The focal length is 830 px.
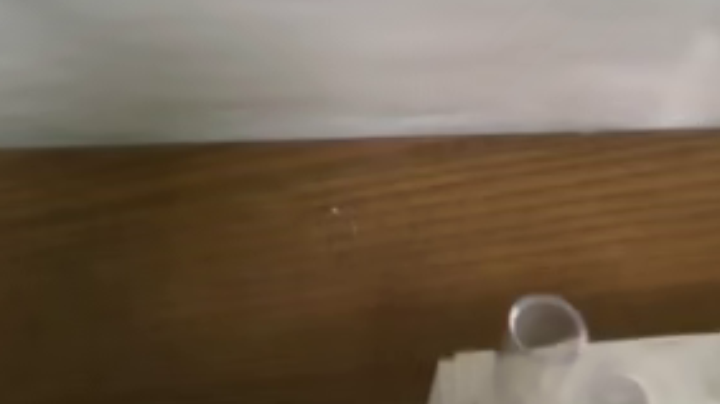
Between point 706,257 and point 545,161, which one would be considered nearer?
point 706,257

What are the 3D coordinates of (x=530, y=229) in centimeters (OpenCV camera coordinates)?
(7.1, 1.2, 33.6)

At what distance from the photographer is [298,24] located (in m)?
0.308

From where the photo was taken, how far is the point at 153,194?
0.343 metres

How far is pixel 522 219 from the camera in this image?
0.339 metres

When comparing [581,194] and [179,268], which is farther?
[581,194]

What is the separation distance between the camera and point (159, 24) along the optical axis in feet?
1.003

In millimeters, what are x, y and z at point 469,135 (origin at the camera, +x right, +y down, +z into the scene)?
(49, -29, 365)

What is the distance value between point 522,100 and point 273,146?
4.24 inches

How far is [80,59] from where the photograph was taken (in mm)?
318

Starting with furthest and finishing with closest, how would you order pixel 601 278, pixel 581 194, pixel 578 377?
pixel 581 194 → pixel 601 278 → pixel 578 377

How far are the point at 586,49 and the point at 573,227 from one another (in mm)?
73

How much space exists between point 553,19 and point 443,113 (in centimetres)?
6.5

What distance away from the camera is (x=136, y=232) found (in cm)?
33.3

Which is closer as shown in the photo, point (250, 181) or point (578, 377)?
point (578, 377)

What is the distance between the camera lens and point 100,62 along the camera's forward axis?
319 mm

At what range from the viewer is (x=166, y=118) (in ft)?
1.139

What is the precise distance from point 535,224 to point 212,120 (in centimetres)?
14.0

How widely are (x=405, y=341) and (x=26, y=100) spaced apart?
0.173 metres

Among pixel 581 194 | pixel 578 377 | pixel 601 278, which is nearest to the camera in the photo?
pixel 578 377

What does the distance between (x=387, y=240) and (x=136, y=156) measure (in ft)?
0.362

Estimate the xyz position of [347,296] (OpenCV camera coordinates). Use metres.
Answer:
(-0.004, 0.036, 0.320)

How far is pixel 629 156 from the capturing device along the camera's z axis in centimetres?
36.0
